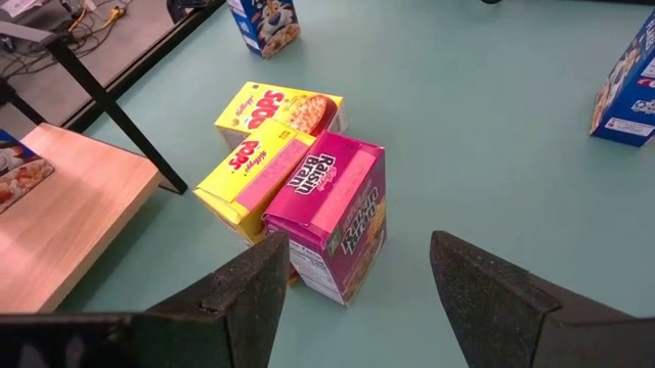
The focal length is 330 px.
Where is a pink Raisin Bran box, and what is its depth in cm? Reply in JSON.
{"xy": [329, 204], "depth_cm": 17.8}
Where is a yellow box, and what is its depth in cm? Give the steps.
Pixel: (308, 110)
Opposite edges: (218, 118), (342, 100)
Span in the image = sqrt((342 - 218)^2 + (118 - 100)^2) = 125 px
Actual span ≈ 13.2 cm
Distance = focal length * actual span / span in the image = 330 * 13.2 / 125 = 34.8 cm
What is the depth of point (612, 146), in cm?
31.3
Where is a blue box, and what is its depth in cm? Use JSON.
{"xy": [264, 16], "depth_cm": 43.1}
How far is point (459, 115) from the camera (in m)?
0.363
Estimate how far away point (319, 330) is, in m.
0.260
